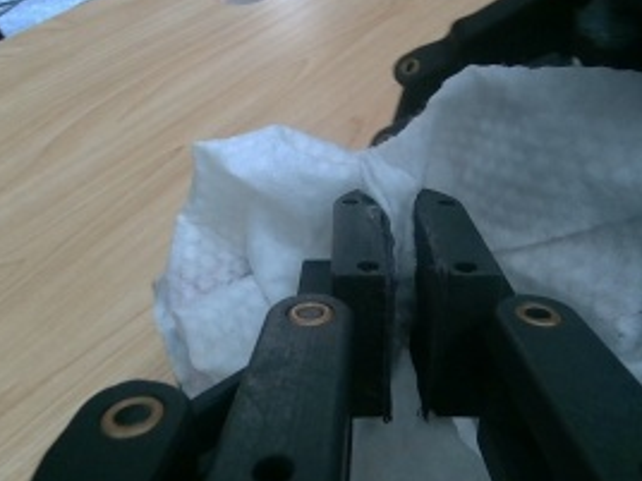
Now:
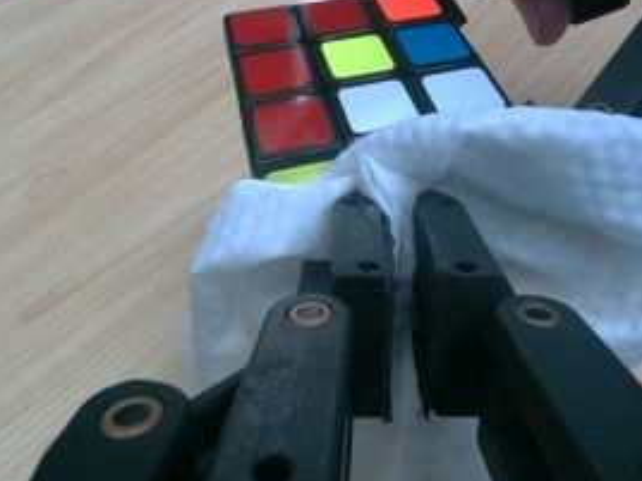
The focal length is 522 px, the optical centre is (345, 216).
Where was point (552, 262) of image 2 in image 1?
hidden
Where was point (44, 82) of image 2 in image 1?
[3, 164]
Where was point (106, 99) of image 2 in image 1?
[66, 183]
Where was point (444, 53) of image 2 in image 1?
moved
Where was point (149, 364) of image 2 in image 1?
hidden
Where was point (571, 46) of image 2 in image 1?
hidden
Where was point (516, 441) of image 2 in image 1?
on the gripper
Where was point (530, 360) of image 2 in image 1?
on the gripper
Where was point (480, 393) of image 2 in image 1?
on the gripper
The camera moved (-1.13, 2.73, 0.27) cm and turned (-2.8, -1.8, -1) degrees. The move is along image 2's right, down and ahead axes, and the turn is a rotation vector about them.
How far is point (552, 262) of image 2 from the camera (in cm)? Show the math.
Same point in image 1: hidden, so can't triangulate
Depth ≈ 9.4 cm
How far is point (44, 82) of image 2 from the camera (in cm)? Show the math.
Same point in image 1: (3, 164)
Lens distortion: small
Corrected for the turn = (3, 164) rotated by (2.8, 1.8, 1) degrees = (25, 134)
Parallax in y = 134 - 82 = 52 px
Pixels from centre = 134 - 216 = -82 px
Depth = (focal length · move down - pixels from centre · move ahead) / parallax = (522 · 2.73 - (-82) · 0.27) / 52 = (1425.06 - (-22.14)) / 52 = 1447.2 / 52 = 27.8 cm
